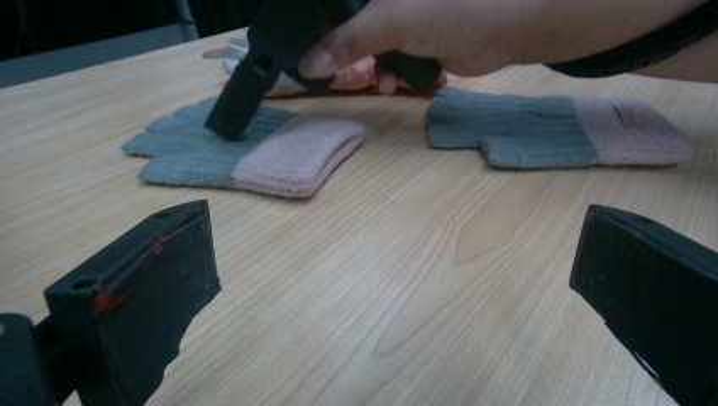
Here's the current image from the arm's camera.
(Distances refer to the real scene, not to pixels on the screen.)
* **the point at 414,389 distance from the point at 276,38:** 175 mm
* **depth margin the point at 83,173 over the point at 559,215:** 48 mm
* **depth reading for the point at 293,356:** 137 mm
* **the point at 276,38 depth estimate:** 191 mm
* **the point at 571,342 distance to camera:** 138 mm
